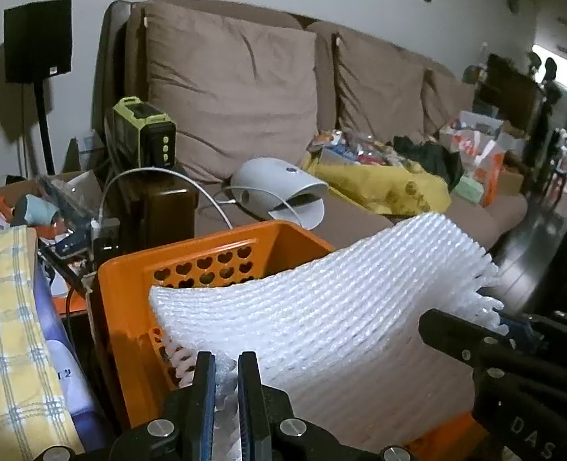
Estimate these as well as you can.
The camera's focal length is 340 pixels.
Estimate the real-world distance between pixel (89,59) and pixel (388,27). Use millimeters.
=> 1396 millimetres
Estimate the real-world distance between pixel (311,427) and pixel (68,212). Use millimeters.
=> 668 millimetres
Estimate the real-world distance between pixel (441,258) and pixel (469,256). Use millimeters.
=> 18 millimetres
